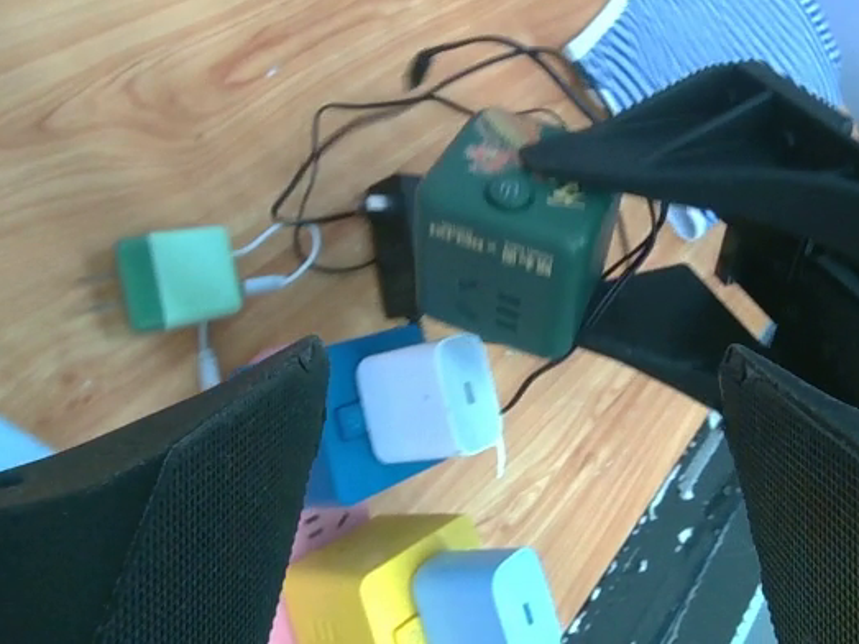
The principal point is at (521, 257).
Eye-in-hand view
Determine where the plug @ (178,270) lies with respect to the gripper's fingertips, reporting x, y, z in cm with camera axes x right, y up, z backward. (-14.6, 1.3, -15.2)
